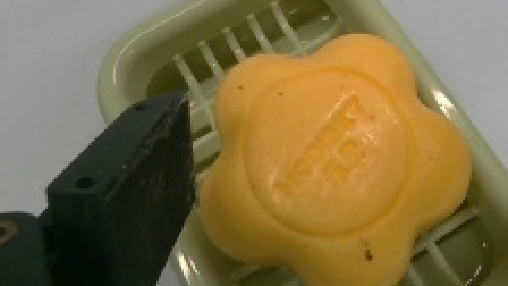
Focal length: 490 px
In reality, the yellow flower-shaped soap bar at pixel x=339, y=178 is 6.0 centimeters wide.
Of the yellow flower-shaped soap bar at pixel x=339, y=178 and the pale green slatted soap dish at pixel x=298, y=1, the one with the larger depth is the pale green slatted soap dish.
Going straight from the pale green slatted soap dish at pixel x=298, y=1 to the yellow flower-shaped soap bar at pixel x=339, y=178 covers 7.3 centimeters.
